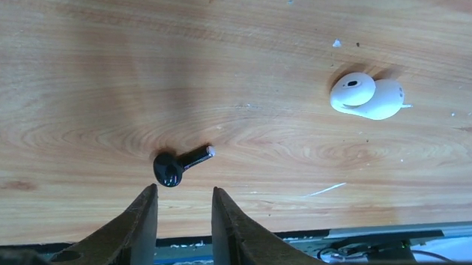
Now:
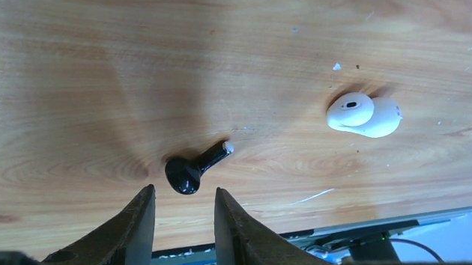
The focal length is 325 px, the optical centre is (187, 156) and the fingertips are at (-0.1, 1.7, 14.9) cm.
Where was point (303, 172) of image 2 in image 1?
[312, 161]
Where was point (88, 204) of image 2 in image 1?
[99, 177]
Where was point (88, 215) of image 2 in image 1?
[99, 189]
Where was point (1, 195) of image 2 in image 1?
[20, 159]
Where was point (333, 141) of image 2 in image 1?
[340, 127]
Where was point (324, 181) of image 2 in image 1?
[334, 173]
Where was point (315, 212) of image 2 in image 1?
[328, 209]
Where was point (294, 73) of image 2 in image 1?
[293, 48]
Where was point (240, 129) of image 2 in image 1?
[244, 106]
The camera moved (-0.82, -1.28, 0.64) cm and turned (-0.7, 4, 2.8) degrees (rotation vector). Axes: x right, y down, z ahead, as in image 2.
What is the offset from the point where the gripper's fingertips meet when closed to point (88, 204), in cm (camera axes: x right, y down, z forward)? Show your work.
Same point in image 1: (99, 177)
Lens distortion: small
Without the rotation = (99, 177) rotated by (0.7, -4, -2.8) degrees = (75, 178)
Disparity in y = 178 - 204 = -26 px
Pixels from centre = 178 - 156 = 22 px
Depth = (focal length * move down - pixels from centre * move ahead) / disparity = (325 * (-1.28) - 22 * 0.64) / (-26) = (-416 - 14.08) / (-26) = -430.08 / (-26) = 16.5 cm
Right of the camera = (x - centre x) * depth / focal length = (88 - 187) * 16.5 / 325 = -5.0 cm
Down from the camera = (y - centre y) * depth / focal length = (204 - 156) * 16.5 / 325 = 2.4 cm
From the fingertips = (right, down, depth) - fingertips = (-5.0, 2.4, 16.5) - (-0.1, 1.7, 14.9) = (-4.9, 0.7, 1.6) cm
Is that point where the fingertips would close? maybe
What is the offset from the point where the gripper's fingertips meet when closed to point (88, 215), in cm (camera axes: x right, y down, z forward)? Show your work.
Same point in image 1: (99, 189)
Lens distortion: small
Without the rotation = (99, 189) rotated by (0.7, -4, -2.8) degrees = (76, 191)
Disparity in y = 191 - 215 = -24 px
Pixels from centre = 191 - 156 = 35 px
Depth = (focal length * move down - pixels from centre * move ahead) / disparity = (325 * (-1.28) - 35 * 0.64) / (-24) = (-416 - 22.4) / (-24) = -438.4 / (-24) = 18.3 cm
Right of the camera = (x - centre x) * depth / focal length = (88 - 187) * 18.3 / 325 = -5.6 cm
Down from the camera = (y - centre y) * depth / focal length = (215 - 156) * 18.3 / 325 = 3.3 cm
From the fingertips = (right, down, depth) - fingertips = (-5.6, 3.3, 18.3) - (-0.1, 1.7, 14.9) = (-5.5, 1.6, 3.4) cm
Is that point where the fingertips would close? no
